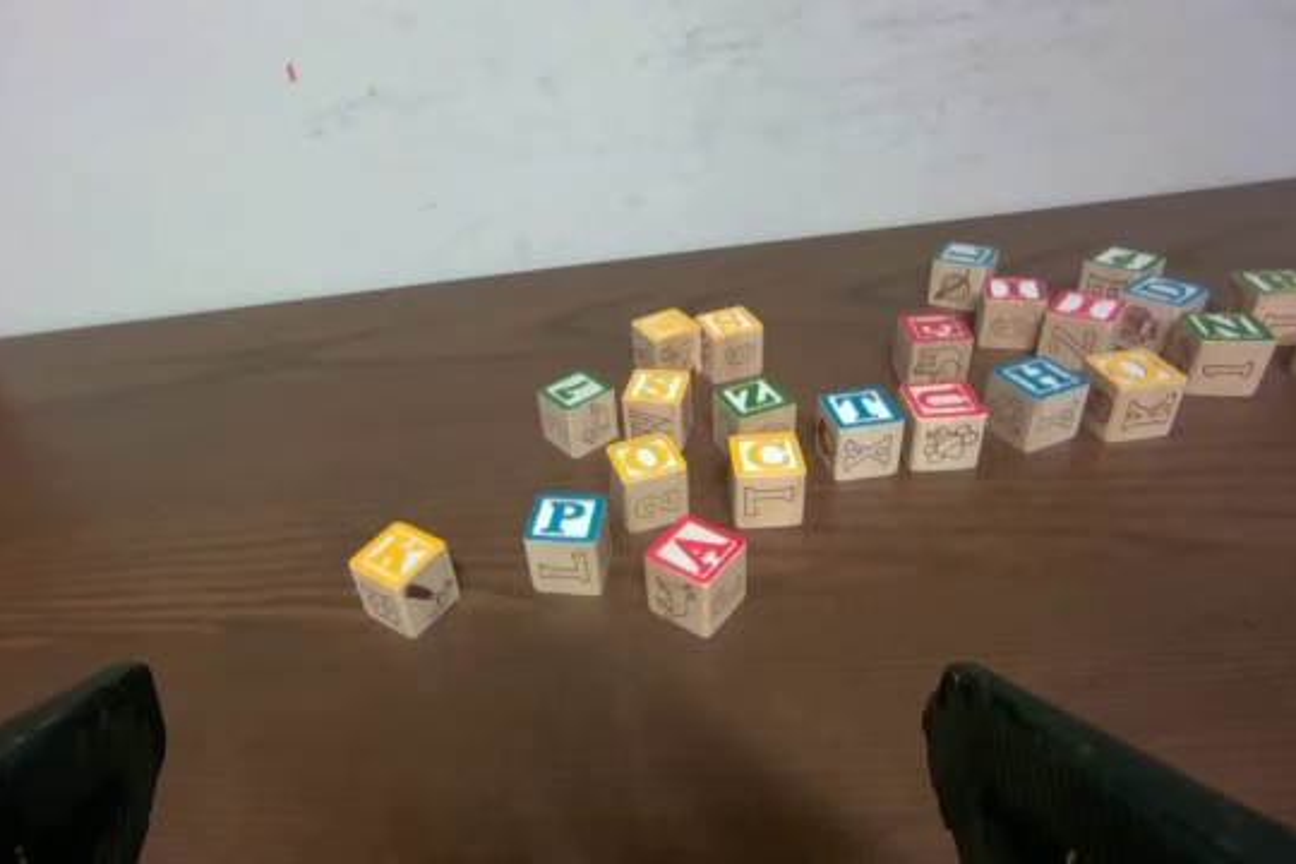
Grasp planning: width of the yellow-topped block?
[1] 44 mm
[2] 71 mm
[3] 113 mm
Answer: [1] 44 mm
Looking at this photo, what's the depth of the brown wooden table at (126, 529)?
[1] 411 mm
[2] 874 mm
[3] 194 mm
[4] 1857 mm
Answer: [1] 411 mm
Estimate the real-world distance between the brown wooden table and the yellow-topped block at (404, 577).
[1] 66 mm
[2] 136 mm
[3] 95 mm
[4] 197 mm
Answer: [4] 197 mm
